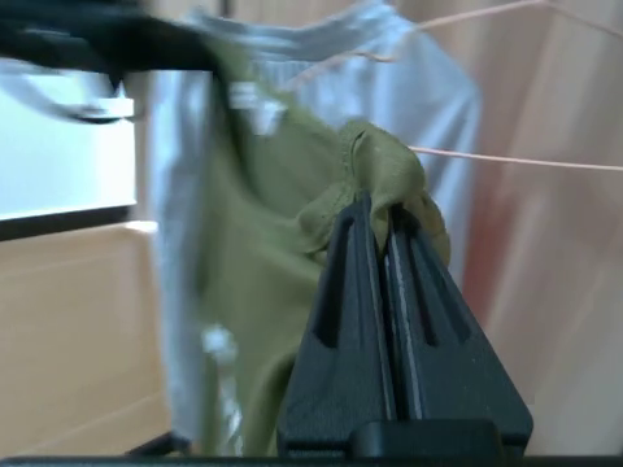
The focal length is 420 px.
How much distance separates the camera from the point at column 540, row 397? roughly 73.5 centimeters
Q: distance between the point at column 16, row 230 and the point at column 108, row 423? roughly 109.4 centimeters
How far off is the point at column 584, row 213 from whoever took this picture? roughly 61.5 centimeters
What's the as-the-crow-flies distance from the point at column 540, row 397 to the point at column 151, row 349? roughly 111.3 centimeters
